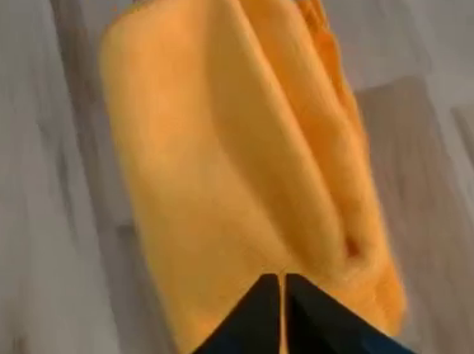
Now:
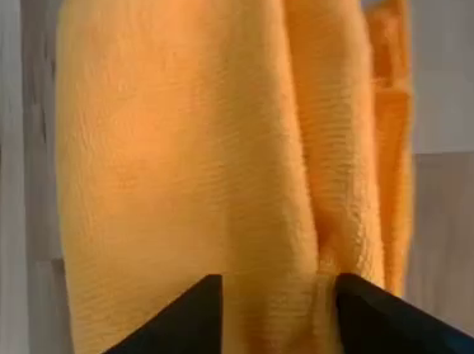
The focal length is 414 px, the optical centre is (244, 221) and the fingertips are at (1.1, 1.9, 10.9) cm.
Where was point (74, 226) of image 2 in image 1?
[141, 194]
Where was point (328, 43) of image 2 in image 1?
[274, 17]
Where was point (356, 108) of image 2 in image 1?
[305, 56]
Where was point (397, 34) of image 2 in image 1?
[313, 4]
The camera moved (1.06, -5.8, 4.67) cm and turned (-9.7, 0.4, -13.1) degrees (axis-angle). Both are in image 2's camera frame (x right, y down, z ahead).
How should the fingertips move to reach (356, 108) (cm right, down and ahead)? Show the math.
In image 1: (305, 56)
Lens distortion: small
Corrected for the turn = (305, 56) rotated by (9.7, -0.4, 13.1) degrees = (354, -11)
Parallax in y = -11 − 108 = -119 px
Pixels from centre = -11 − 221 = -232 px
Depth = (focal length × move down − pixels from centre × move ahead) ÷ parallax = (414 × (-5.8) − (-232) × 4.67) ÷ (-119) = (-2401.2 − (-1083.44)) ÷ (-119) = -1317.76 ÷ (-119) = 11.1 cm
Right of the camera = (x − centre x) × depth ÷ focal length = (356 − 244) × 11.1 ÷ 414 = 3.0 cm
Down from the camera = (y − centre y) × depth ÷ focal length = (108 − 221) × 11.1 ÷ 414 = -3.0 cm
From the fingertips = (right, down, depth) − fingertips = (3.0, -3.0, 11.1) − (1.1, 1.9, 10.9) = (1.9, -4.9, 0.2) cm
Between the fingers? no
